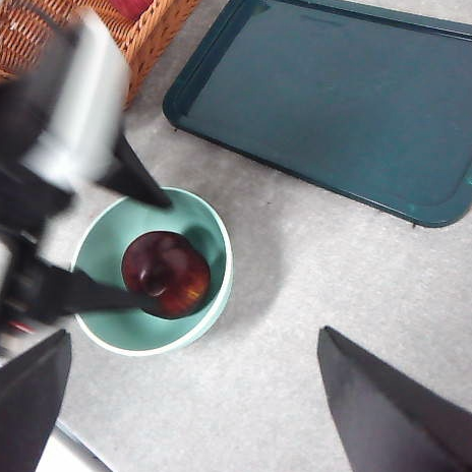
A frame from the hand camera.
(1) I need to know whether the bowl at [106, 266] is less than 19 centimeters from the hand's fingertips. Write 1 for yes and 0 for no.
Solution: 0
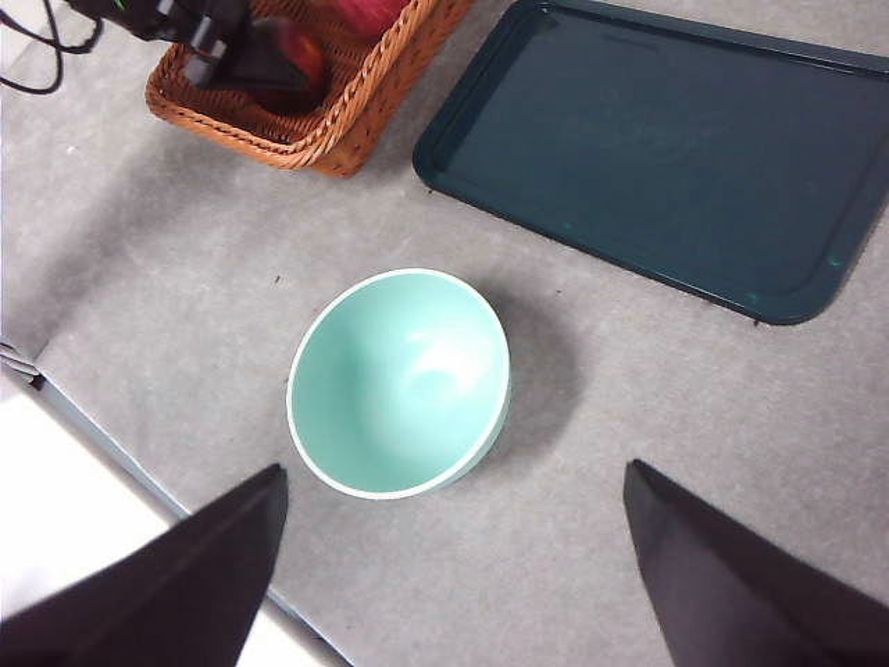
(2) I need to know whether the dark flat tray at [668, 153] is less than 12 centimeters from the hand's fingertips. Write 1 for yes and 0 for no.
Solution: 0
